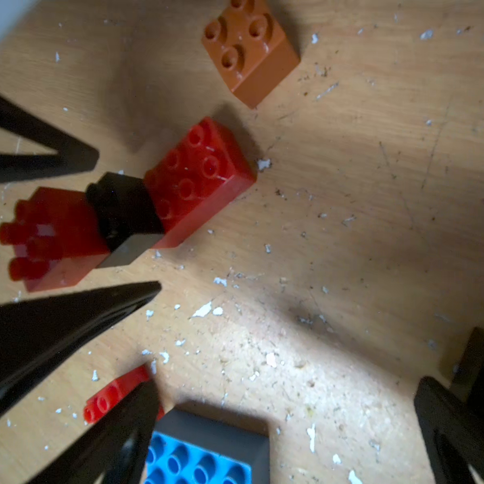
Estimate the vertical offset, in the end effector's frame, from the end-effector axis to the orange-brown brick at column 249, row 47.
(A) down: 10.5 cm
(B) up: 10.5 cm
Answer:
B
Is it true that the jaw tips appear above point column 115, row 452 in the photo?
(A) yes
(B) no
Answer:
A
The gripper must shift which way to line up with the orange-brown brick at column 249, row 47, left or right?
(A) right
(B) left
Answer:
B
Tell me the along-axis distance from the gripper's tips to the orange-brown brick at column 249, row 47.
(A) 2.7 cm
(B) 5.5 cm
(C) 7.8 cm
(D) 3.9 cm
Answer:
C
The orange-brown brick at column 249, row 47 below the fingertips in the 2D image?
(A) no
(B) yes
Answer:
A
